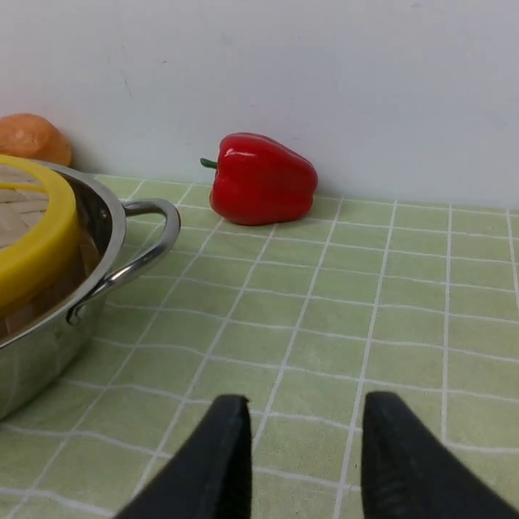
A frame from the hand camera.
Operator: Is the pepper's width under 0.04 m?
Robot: no
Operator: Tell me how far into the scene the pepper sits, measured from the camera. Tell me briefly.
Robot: Measured from the camera, the pepper is 0.532 m away.
